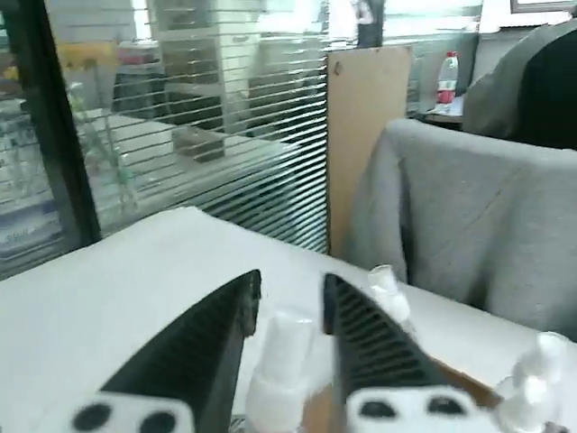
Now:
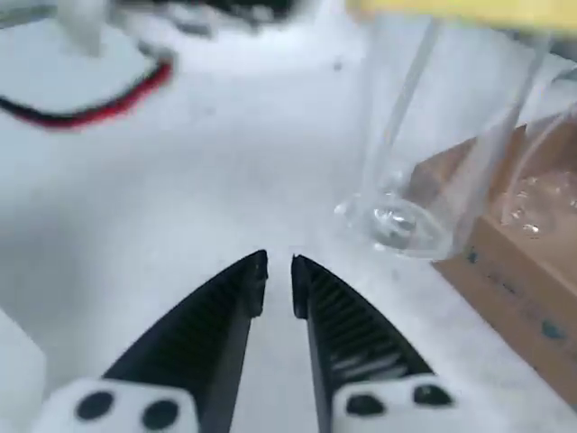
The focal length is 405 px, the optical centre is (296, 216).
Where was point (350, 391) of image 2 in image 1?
on the gripper
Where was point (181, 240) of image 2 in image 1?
out of view
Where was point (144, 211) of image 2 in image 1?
out of view
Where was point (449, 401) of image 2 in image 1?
on the gripper
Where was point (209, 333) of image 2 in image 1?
on the gripper
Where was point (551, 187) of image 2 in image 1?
hidden
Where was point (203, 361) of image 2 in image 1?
on the gripper
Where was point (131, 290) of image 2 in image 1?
out of view
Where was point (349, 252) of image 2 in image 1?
out of view
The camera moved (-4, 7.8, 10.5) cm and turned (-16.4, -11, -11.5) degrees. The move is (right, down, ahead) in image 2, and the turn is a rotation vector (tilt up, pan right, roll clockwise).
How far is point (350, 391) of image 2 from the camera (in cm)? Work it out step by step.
Match in image 1: it moves with the camera, so can't triangulate
Depth ≈ 7.8 cm
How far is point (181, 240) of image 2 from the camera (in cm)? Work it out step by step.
Match in image 1: out of view, so can't triangulate
Depth ≈ 26.2 cm
